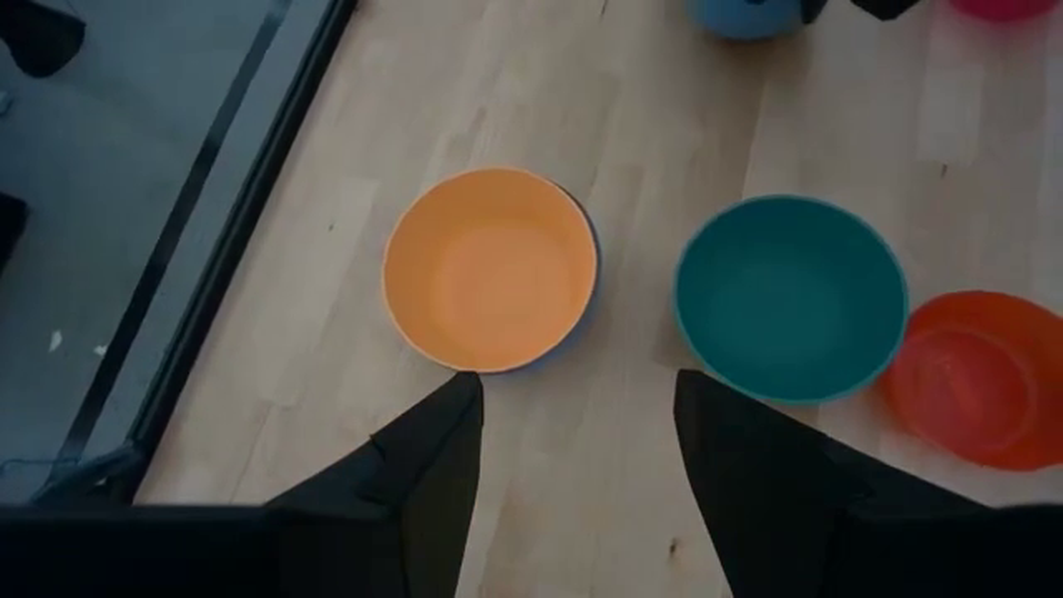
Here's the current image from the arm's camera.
1. Going by the image alone, is the teal bowl located at 791,289 on the right or the left of the orange bowl located at 492,251?
Right
2. Is the orange bowl located at 492,251 narrow enough for gripper fingers that max out at 29 cm?
Yes
